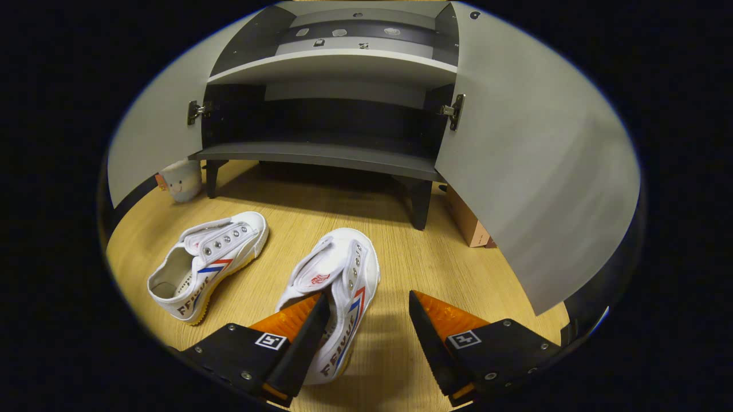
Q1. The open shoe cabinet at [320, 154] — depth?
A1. I'd say 26.4 cm.

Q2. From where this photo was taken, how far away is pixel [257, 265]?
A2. 21.7 cm or so.

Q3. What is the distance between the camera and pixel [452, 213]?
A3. Around 40.4 cm.

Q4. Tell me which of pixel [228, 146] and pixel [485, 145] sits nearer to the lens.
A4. Pixel [485, 145] is nearer.

